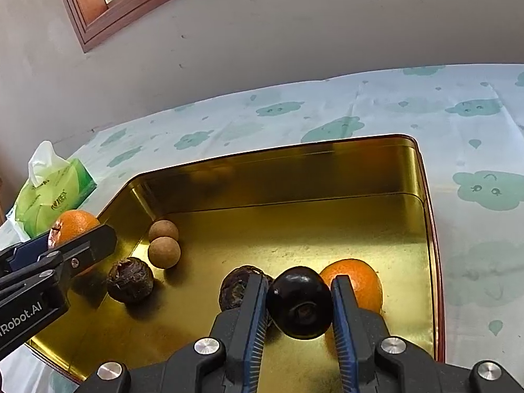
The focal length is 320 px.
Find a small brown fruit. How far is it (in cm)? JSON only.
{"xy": [164, 251], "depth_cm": 21.9}
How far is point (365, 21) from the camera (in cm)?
48.0
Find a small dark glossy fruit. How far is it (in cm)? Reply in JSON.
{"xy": [298, 299], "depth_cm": 10.9}
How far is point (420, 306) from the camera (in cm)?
15.3
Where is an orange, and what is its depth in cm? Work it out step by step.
Location: (366, 282)
Edges: (331, 263), (382, 297)
Span in the image = √((382 - 331)² + (297 - 263)²) = 61 px
True span ≈ 2.9 cm
Depth = focal length × true span / span in the image = 320 × 2.9 / 61 = 15.2 cm
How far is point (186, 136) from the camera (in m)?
0.441
